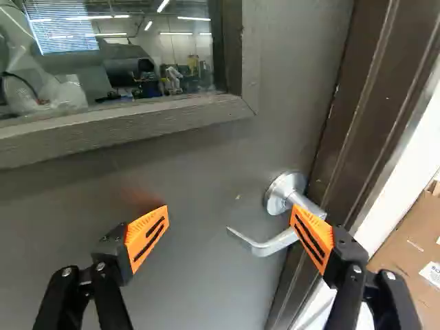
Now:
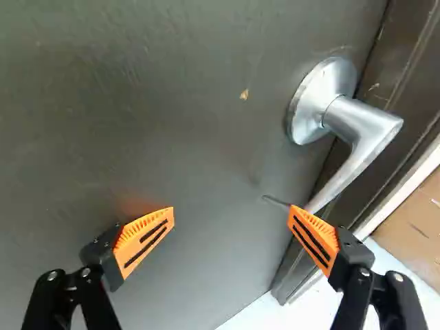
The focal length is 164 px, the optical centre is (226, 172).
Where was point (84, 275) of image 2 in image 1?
on the gripper
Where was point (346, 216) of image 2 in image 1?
hidden
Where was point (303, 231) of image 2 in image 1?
on the gripper
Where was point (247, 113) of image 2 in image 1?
[241, 200]
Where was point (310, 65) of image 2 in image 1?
[276, 174]
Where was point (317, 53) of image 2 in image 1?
[279, 169]
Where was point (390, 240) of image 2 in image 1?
hidden
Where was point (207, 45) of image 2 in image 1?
[223, 179]
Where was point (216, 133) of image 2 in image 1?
[224, 211]
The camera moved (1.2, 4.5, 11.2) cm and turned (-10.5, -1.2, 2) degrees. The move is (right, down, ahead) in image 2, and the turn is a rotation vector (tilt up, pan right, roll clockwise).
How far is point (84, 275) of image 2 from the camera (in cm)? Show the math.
Match in image 1: it moves with the camera, so can't triangulate
Depth ~ 9.8 cm
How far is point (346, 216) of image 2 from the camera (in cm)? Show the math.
Match in image 1: hidden, so can't triangulate
Depth ~ 28.3 cm
